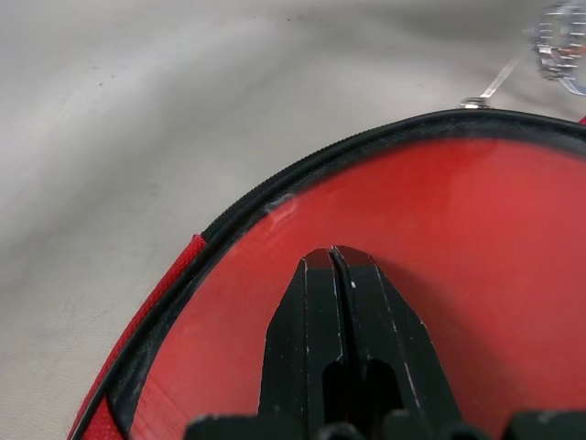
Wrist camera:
point [511, 266] distance to camera ... 9.9 cm
point [326, 237] camera distance ... 11.1 cm
more distant of point [31, 261] / point [218, 294] ... point [31, 261]
straight-line distance point [218, 294] to point [527, 264] ... 8.7 cm
